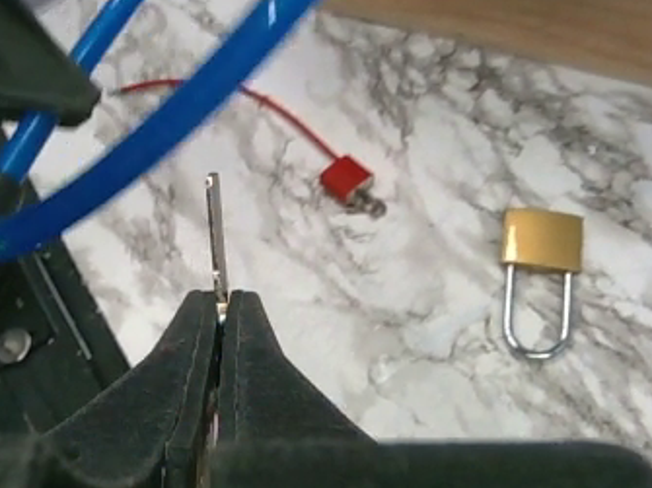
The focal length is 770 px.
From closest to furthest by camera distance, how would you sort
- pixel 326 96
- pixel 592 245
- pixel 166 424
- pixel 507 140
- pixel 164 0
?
pixel 166 424, pixel 592 245, pixel 507 140, pixel 326 96, pixel 164 0

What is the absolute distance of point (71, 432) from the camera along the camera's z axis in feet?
0.265

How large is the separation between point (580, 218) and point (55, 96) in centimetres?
42.7

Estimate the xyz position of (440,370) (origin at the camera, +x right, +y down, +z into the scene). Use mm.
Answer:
(82, 91, 566)

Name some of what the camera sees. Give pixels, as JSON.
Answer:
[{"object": "key", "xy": [215, 224]}]

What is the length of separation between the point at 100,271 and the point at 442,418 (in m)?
0.300

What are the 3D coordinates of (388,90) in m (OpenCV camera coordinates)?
(0.054, -0.135, 0.673)

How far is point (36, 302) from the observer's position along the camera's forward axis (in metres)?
0.625

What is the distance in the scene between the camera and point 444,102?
2.169 ft

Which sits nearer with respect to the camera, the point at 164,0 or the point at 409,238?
the point at 409,238

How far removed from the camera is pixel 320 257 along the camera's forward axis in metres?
0.615

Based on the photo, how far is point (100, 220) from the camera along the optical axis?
0.654 m

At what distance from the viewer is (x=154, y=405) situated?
89mm

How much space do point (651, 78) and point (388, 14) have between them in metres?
0.228

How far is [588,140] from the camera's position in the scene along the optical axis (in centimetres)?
62.9

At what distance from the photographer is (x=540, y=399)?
0.550 m

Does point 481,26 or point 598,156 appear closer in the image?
point 598,156

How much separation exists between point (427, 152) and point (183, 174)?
0.210m
